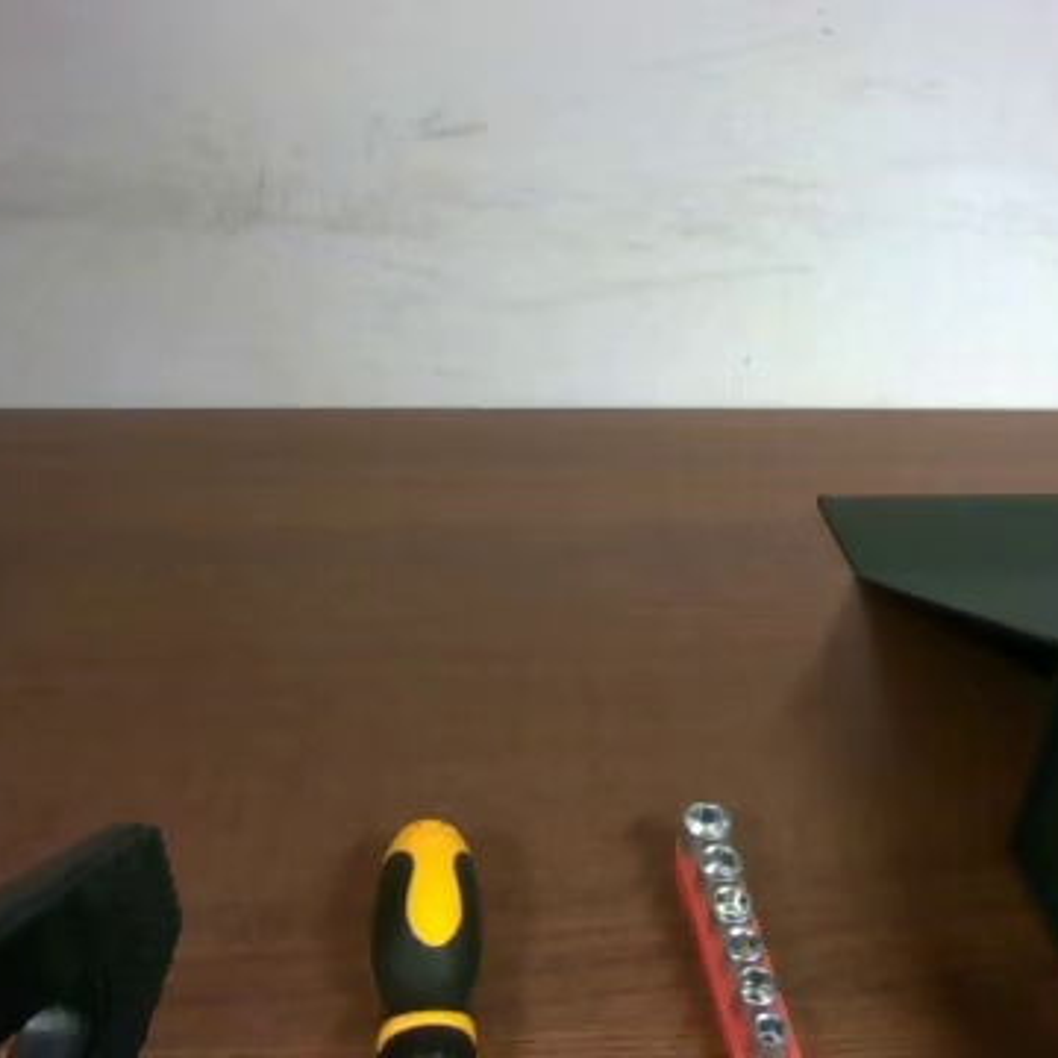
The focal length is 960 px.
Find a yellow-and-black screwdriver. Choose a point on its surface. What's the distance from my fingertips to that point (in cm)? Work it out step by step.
Where the fingertips would meet: at (625, 869), depth ≈ 9.5 cm
Yellow-and-black screwdriver: at (430, 886), depth ≈ 26.6 cm
Ahead = object depth − fingertip depth = 26.6 − 9.5 = 17.1 cm
Right of the fingertips ≈ -5.6 cm
Down from the fingertips ≈ 6.5 cm
Straight-line distance = √(ahead² + right² + down²) = √(17.1² + (-5.6)² + 6.5²) = 19.1 cm
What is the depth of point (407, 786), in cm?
34.3
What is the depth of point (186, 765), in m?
0.346
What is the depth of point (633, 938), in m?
0.291
